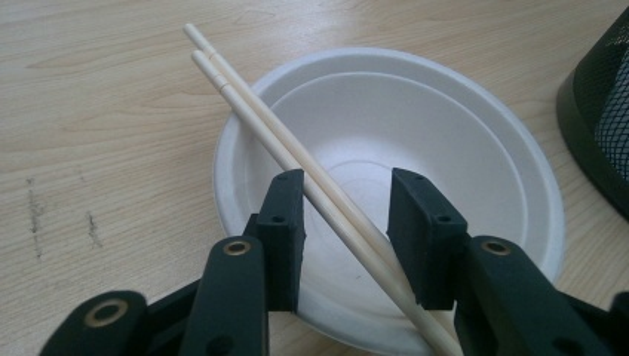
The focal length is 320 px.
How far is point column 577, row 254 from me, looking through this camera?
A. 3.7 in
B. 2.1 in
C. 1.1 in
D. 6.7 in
D. 6.7 in

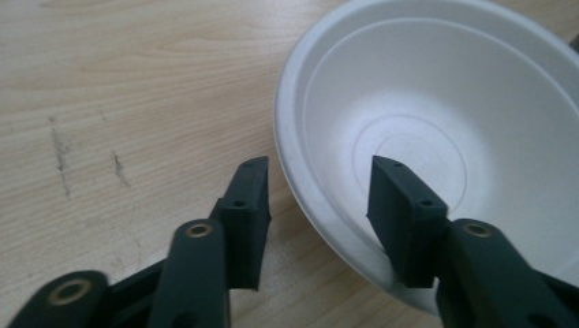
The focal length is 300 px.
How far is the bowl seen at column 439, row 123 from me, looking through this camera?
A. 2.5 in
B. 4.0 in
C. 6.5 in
C. 6.5 in

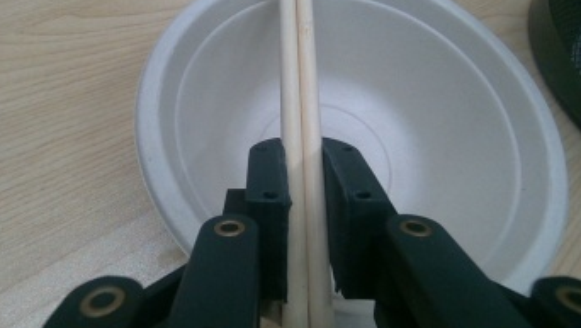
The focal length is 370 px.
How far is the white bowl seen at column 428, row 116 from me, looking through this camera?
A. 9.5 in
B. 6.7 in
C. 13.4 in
B. 6.7 in

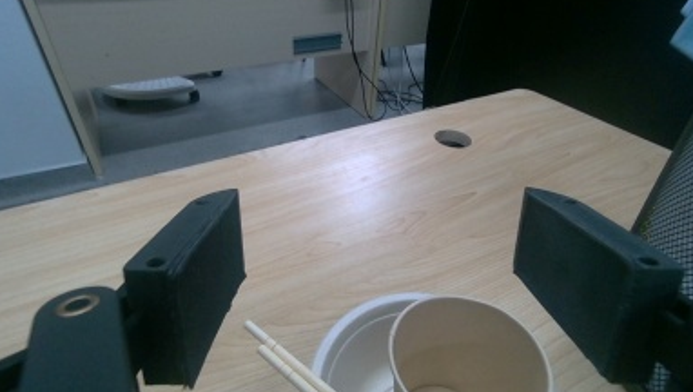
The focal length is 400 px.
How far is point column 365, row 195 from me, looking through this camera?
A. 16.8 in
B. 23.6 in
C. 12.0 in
A. 16.8 in

